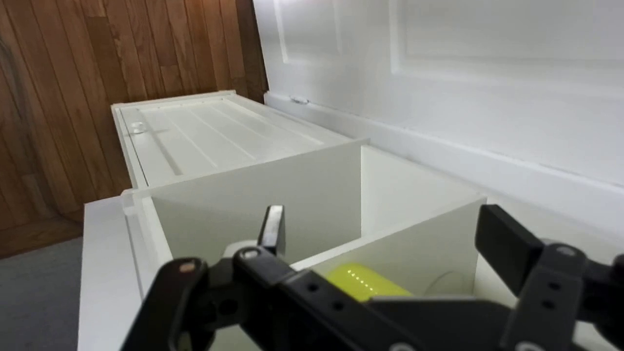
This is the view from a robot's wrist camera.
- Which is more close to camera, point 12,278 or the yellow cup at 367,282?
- For point 12,278 versus the yellow cup at 367,282, closer to the camera is the yellow cup at 367,282.
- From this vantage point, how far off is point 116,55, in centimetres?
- The range from the camera to point 116,55 is 116.1 centimetres.
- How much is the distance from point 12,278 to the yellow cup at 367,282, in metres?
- Measured in 3D, the distance from point 12,278 to the yellow cup at 367,282 is 1.409 metres.
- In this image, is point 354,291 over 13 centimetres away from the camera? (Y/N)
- Y.
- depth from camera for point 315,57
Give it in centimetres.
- Point 315,57 sits 104.3 centimetres from the camera.
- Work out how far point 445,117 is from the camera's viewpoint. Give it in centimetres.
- Point 445,117 is at a depth of 67.5 centimetres.
